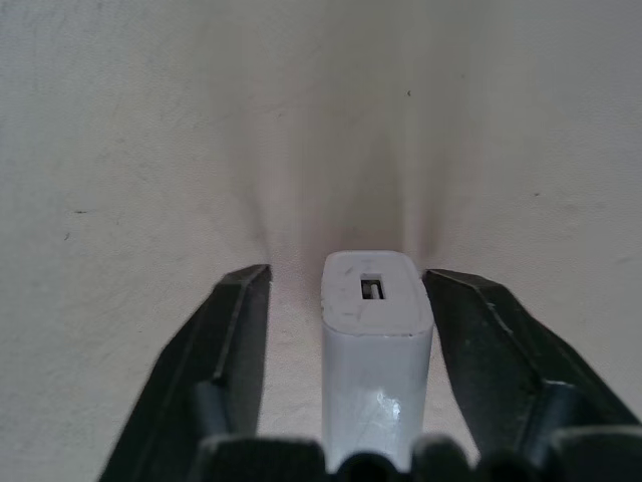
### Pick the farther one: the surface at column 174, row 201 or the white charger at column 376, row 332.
The surface at column 174, row 201.

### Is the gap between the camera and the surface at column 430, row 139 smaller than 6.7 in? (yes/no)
Yes.

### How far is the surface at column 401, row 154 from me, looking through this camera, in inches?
Around 4.0 in.

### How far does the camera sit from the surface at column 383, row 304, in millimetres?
Around 85 mm.

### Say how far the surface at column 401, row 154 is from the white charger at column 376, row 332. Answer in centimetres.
Around 4.7 cm.

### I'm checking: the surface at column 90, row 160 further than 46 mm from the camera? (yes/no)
Yes.

